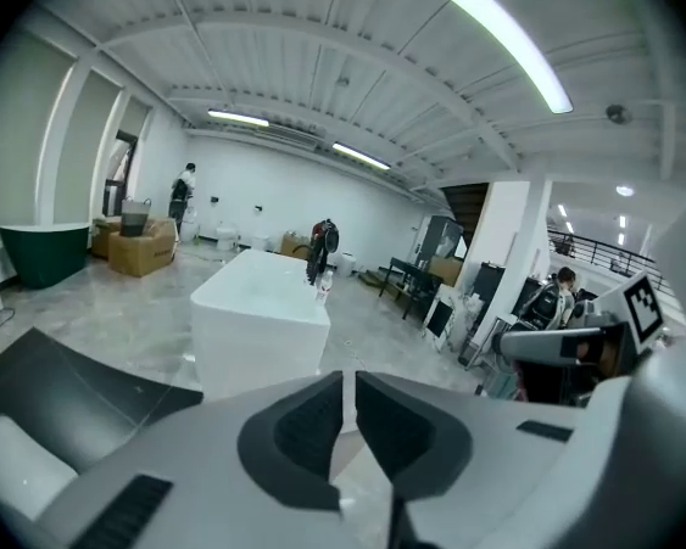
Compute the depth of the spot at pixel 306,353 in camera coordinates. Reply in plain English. From the lens, the spot at pixel 306,353 is about 0.990 meters away.
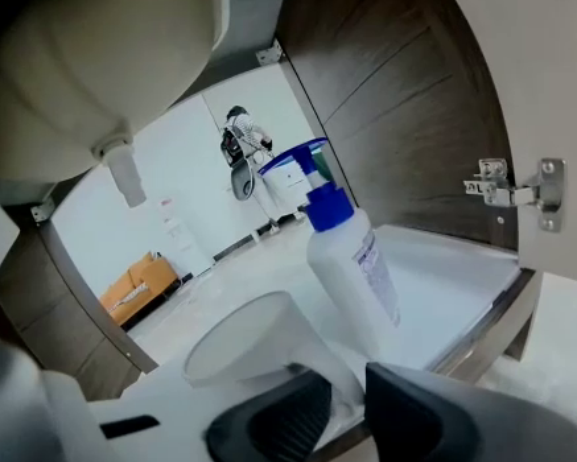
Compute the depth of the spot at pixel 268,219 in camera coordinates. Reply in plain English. From the lens, the spot at pixel 268,219 is about 2.846 meters away.
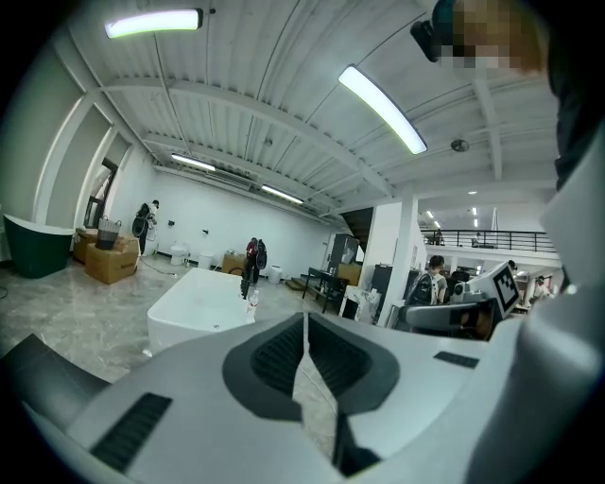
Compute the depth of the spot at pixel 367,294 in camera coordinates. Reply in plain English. From the lens, the spot at pixel 367,294 is about 2.098 meters away.
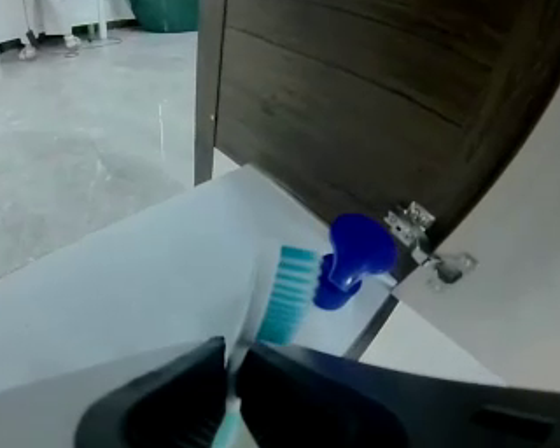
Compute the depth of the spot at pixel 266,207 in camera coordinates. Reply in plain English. From the lens, the spot at pixel 266,207 is about 0.373 meters away.
